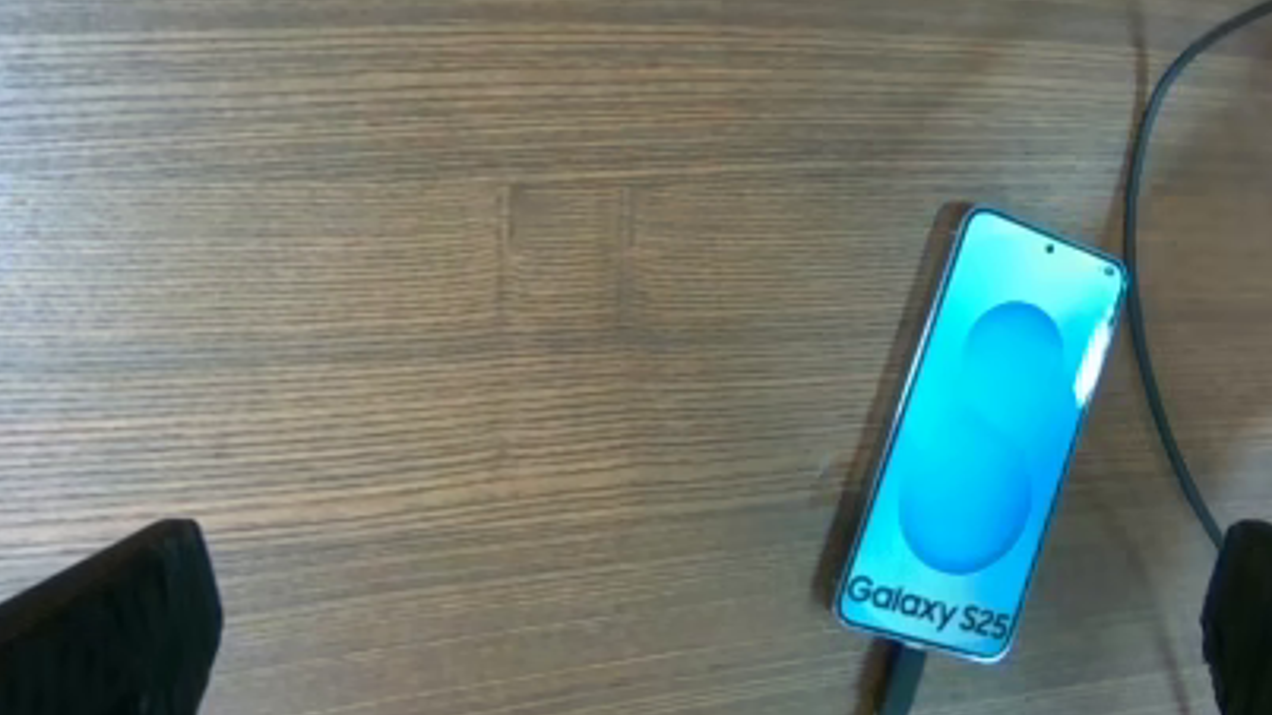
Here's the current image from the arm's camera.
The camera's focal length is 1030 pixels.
Q: Length of the phone in mm? A rough figure will do. Answer in JSON.
A: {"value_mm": 145}
Q: How far is the phone from where the picture was taken in mm? A rough figure will do. Answer in JSON.
A: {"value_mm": 351}
